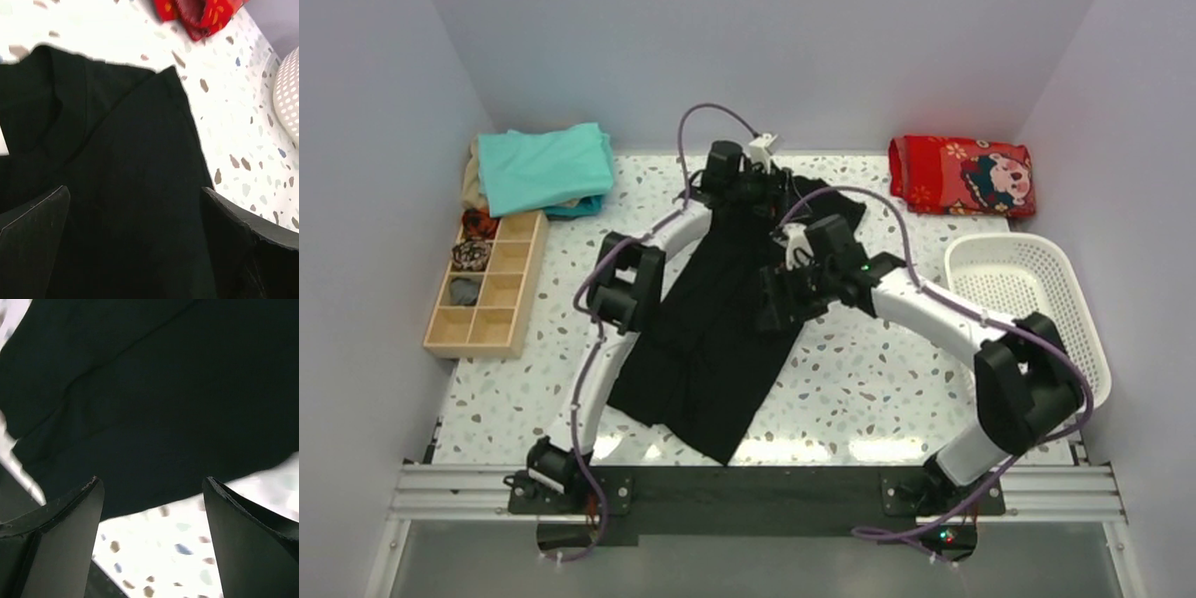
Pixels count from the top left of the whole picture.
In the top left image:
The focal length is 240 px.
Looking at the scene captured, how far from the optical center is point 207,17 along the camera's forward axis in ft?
0.933

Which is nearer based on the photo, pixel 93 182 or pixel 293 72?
pixel 93 182

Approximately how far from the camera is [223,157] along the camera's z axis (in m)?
0.286

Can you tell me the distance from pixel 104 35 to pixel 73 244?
189 mm

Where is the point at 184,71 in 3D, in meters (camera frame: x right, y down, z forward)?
(0.041, -0.093, 0.290)

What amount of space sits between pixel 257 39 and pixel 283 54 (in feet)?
0.279

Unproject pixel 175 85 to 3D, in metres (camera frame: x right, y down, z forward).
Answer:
(0.028, -0.069, 0.262)

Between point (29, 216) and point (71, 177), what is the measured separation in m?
0.075

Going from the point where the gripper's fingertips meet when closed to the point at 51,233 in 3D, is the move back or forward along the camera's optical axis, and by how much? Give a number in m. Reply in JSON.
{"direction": "back", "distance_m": 0.029}

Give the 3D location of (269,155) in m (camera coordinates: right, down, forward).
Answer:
(0.173, 0.008, 0.349)

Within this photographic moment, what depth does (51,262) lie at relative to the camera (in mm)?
118

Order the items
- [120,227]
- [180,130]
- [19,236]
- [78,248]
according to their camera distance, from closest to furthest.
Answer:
[19,236] → [78,248] → [120,227] → [180,130]

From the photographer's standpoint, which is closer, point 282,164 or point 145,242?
point 145,242

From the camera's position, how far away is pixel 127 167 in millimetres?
197

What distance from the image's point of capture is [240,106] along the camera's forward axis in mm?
340

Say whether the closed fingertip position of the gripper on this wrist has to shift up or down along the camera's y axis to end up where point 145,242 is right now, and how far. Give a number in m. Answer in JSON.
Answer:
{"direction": "down", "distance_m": 0.047}

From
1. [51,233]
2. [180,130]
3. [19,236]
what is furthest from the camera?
[180,130]

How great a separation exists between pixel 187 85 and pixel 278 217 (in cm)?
20.9

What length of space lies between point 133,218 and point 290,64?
36.9cm

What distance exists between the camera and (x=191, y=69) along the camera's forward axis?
0.301m

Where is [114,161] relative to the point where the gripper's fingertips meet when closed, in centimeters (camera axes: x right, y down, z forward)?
(-1.7, -1.6, 4.4)

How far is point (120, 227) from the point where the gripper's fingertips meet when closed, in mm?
47

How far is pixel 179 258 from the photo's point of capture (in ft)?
0.666

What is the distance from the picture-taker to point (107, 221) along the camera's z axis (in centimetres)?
17.5

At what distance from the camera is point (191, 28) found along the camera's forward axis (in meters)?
0.308

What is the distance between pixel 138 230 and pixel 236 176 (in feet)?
0.509

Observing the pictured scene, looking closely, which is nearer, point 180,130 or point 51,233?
point 51,233
